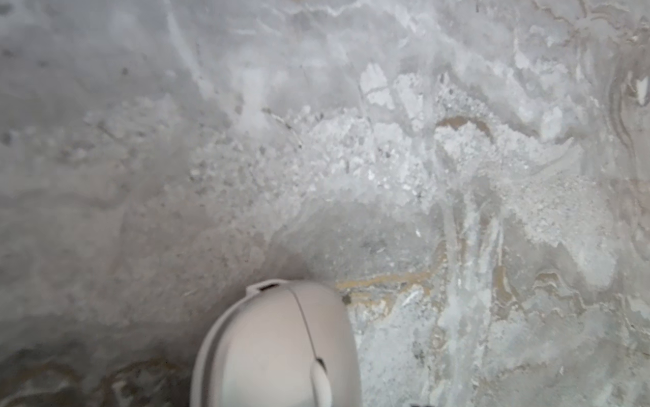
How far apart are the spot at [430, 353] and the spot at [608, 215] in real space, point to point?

Approximately 7.4 inches.

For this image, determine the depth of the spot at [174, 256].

Approximately 3.3 inches.

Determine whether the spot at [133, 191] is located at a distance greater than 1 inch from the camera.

Yes.

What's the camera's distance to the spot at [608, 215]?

Approximately 9.8 inches.

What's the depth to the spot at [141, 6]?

Approximately 3.1 inches.

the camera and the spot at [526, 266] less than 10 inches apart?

Yes.

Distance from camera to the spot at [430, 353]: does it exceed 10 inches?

No.

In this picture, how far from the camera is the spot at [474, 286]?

Approximately 6.4 inches.

